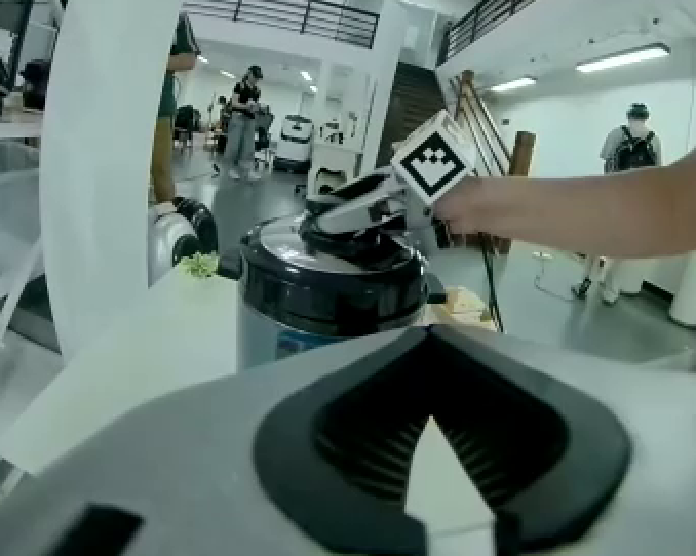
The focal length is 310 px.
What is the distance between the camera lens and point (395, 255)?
0.377m

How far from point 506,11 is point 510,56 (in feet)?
2.121

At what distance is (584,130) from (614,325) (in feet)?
8.583

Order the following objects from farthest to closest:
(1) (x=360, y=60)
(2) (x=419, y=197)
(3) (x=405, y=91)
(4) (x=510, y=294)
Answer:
(1) (x=360, y=60) → (3) (x=405, y=91) → (4) (x=510, y=294) → (2) (x=419, y=197)

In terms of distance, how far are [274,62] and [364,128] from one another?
4241 millimetres

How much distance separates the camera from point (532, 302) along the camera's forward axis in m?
2.056

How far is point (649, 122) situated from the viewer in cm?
192.4

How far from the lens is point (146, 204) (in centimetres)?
92.8

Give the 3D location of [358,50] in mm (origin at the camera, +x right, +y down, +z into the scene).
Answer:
(26, -4266, 4864)

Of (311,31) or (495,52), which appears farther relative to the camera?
(311,31)

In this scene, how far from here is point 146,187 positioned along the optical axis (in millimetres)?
904

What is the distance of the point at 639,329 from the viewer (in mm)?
1703

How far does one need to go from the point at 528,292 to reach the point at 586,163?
213.2 centimetres

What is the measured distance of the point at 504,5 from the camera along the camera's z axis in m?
2.711

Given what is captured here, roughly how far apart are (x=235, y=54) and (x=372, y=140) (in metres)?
4.999

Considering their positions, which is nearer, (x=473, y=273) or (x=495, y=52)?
(x=473, y=273)

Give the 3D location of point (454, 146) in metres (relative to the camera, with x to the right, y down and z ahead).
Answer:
(0.106, -0.129, 0.278)

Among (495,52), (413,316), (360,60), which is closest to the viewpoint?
(413,316)

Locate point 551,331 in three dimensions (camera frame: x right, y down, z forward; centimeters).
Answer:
(122.9, 40.2, 173.2)

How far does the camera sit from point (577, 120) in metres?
2.872

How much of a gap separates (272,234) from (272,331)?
0.389ft

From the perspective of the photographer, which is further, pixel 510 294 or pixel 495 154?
pixel 495 154

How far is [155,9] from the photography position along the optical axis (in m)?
0.598
